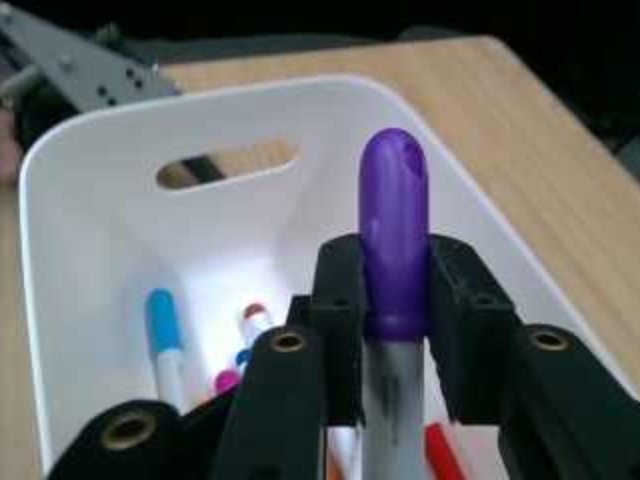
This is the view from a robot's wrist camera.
Between the spot at pixel (51, 121) and the spot at pixel (409, 129), the one more in the foreground is the spot at pixel (409, 129).
Between the spot at pixel (49, 147) and the spot at pixel (577, 185), the one more in the foreground is the spot at pixel (49, 147).
Between the spot at pixel (617, 325) and the spot at pixel (395, 307), the one more in the foreground is the spot at pixel (395, 307).
The actual distance between the spot at pixel (577, 185) and the spot at pixel (49, 147) is close to 44.1 centimetres.
The Euclidean distance from the spot at pixel (395, 307) to the spot at pixel (493, 247) measures 12.0 centimetres.
